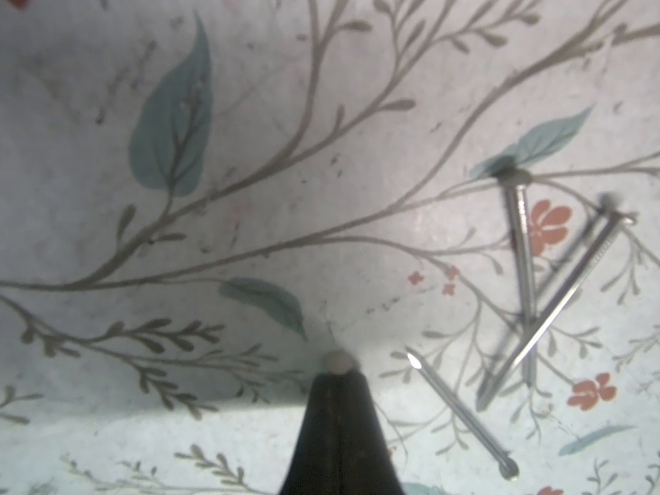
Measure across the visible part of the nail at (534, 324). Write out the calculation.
Actual size ≈ 6.7 cm
Opposite edges: (476, 398), (622, 214)
Apparent size = √((622 − 476)² + (398 − 214)²) = 235 px
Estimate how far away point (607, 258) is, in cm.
8.8
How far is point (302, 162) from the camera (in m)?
0.07
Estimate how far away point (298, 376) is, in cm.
9.2
